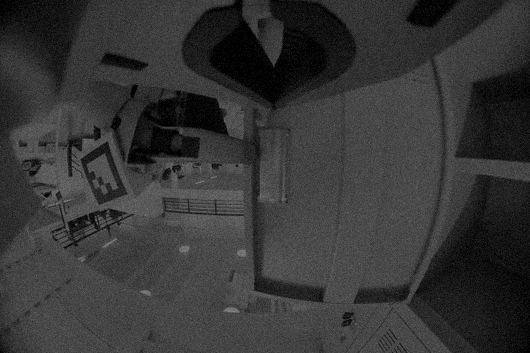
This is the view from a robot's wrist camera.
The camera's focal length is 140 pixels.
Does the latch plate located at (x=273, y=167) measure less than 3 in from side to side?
yes

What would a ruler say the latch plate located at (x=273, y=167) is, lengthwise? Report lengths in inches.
approximately 3.8 in

